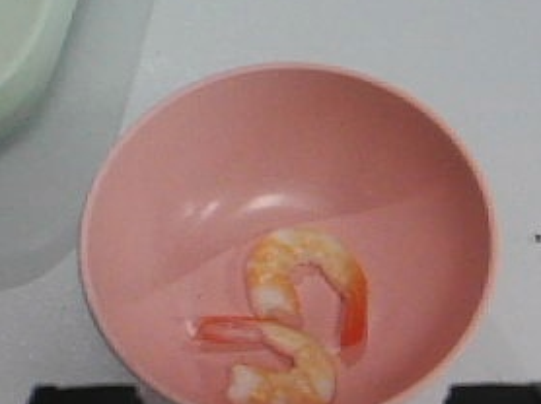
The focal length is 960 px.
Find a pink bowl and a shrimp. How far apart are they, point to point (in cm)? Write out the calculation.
Pink bowl: pixel (275, 144), depth ≈ 35.6 cm
Shrimp: pixel (271, 395), depth ≈ 31.6 cm
Difference across the image ≈ 8.5 cm
Depth difference = 35.6 - 31.6 = 4.0 cm
Straight-line distance = √(difference across the image² + depth difference²) = √(8.5² + 4.0²) = 9.4 cm
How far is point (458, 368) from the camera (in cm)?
34.4
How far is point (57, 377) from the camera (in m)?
0.35
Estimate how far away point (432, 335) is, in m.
0.32
